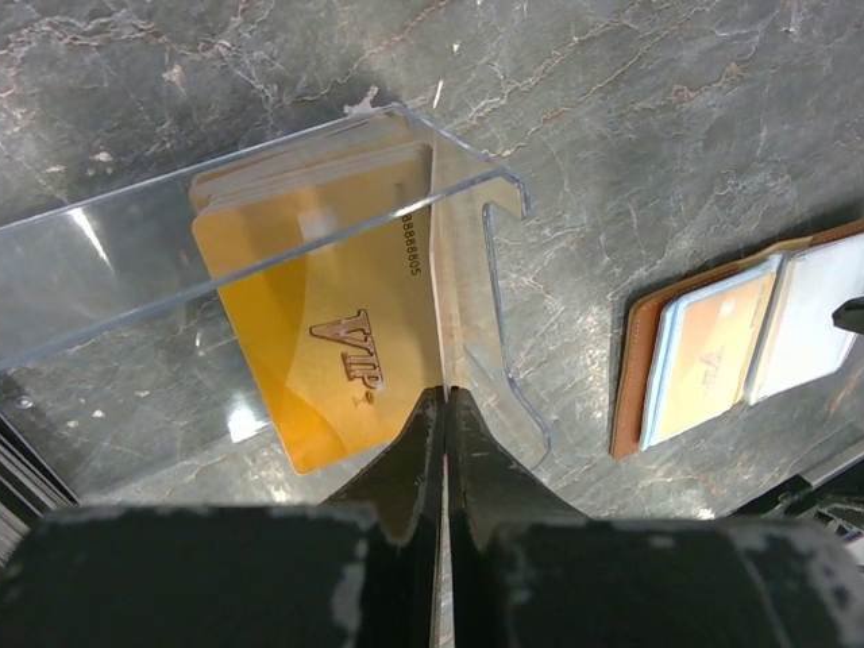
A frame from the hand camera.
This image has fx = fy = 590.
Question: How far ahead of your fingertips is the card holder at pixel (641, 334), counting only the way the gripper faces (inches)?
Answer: 3.0 inches.

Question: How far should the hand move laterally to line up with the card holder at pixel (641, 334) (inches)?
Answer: Right: 3.3 inches.

